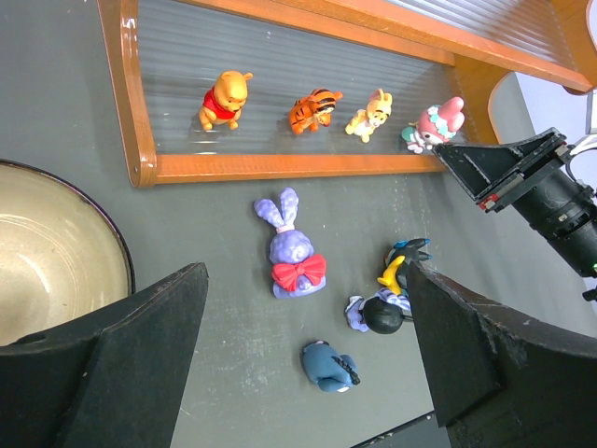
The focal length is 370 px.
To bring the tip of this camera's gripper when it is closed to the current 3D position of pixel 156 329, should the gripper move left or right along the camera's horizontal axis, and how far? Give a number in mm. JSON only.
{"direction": "left", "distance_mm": 42}

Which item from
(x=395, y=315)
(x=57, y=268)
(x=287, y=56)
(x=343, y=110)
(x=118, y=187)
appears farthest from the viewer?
(x=343, y=110)

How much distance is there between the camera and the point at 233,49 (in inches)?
13.72

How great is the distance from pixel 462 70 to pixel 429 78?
5.6 cm

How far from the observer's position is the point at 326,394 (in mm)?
303

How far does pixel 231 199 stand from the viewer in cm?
30.5

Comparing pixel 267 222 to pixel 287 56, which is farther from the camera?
pixel 287 56

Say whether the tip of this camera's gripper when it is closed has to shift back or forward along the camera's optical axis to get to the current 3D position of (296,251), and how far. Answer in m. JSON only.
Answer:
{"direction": "forward", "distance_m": 0.141}

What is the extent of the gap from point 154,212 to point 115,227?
0.080m

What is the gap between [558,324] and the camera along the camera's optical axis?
0.545 metres

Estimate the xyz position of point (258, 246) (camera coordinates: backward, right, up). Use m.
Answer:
(-0.306, -0.037, -0.019)

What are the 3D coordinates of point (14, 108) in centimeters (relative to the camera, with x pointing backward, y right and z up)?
(-23.7, -19.0, 7.6)

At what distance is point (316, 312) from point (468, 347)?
235 mm

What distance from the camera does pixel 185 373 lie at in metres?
0.124

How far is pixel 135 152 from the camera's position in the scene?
239 mm

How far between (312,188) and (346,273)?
0.089 meters

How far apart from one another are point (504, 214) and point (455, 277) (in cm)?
17.8

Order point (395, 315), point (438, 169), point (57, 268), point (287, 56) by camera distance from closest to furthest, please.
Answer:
point (57, 268) < point (395, 315) < point (287, 56) < point (438, 169)

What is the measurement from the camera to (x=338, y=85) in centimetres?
41.6

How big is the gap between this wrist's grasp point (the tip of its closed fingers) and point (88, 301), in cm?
13.7

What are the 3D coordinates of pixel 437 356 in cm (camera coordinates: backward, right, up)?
(-11.4, 4.2, -4.1)

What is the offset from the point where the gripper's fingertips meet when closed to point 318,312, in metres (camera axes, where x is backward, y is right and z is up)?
(-0.171, 0.013, -0.058)

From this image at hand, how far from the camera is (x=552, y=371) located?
0.060 m

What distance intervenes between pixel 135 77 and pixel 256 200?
5.12 inches

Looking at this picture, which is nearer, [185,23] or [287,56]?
[185,23]

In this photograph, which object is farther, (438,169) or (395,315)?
(438,169)

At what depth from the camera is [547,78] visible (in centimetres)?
36.5
